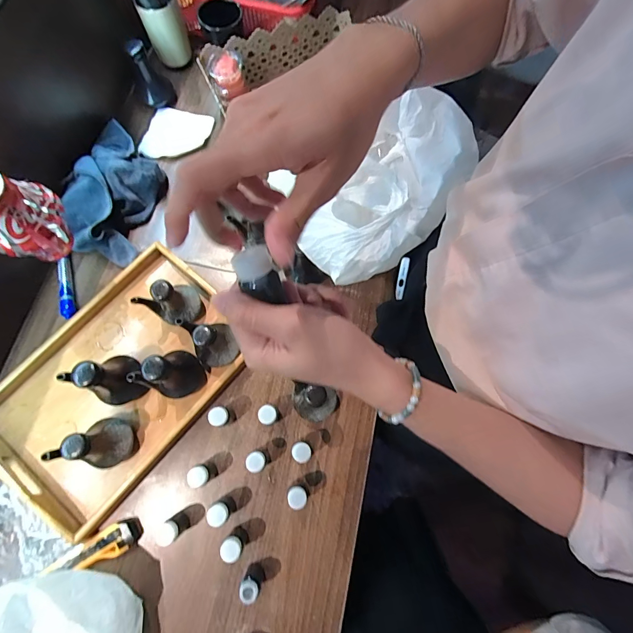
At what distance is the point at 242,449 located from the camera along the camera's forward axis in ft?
1.768

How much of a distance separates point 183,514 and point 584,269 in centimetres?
55.5

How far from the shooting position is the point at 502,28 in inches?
12.26

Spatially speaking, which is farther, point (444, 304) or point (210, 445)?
point (210, 445)

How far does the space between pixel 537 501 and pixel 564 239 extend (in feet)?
0.695

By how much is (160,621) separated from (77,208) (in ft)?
2.036

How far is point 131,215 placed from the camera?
616mm

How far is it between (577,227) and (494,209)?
0.264 feet

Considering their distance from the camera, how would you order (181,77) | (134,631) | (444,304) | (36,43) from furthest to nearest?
(181,77) → (36,43) → (134,631) → (444,304)

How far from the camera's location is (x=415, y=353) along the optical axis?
38.4 cm

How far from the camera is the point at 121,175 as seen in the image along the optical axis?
0.584 m

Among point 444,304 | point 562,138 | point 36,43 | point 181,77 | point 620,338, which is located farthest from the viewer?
point 181,77

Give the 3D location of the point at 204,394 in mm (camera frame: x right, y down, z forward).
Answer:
(-167, 116, 532)

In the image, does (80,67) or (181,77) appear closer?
(80,67)

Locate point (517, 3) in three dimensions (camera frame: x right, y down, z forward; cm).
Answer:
(16.9, -26.4, 30.1)

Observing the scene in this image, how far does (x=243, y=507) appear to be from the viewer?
1.695ft

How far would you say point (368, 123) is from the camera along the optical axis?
0.702 feet

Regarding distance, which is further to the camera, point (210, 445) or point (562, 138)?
point (210, 445)

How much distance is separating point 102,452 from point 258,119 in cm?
48.2

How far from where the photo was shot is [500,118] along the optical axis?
1358mm

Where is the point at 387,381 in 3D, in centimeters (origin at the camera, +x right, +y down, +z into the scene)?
(5.0, 4.6, 25.2)

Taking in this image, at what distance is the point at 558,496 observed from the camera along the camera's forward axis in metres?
0.284

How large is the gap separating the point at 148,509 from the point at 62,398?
21.0 cm
